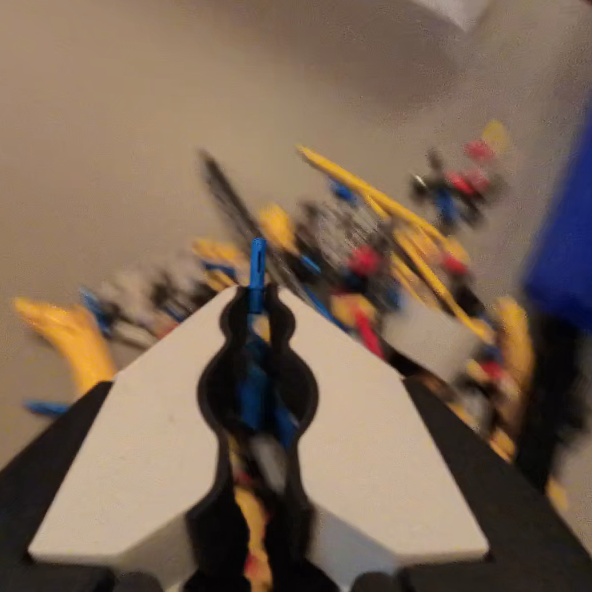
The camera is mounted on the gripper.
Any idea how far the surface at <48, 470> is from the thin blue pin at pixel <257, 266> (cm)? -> 8.9 centimeters
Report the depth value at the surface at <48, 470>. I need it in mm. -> 71 millimeters
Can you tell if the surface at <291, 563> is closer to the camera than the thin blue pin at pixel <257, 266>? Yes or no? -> no
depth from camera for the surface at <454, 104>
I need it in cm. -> 27.1 centimeters
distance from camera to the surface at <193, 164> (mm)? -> 237 millimeters
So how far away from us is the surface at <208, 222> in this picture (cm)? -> 23.1 centimeters
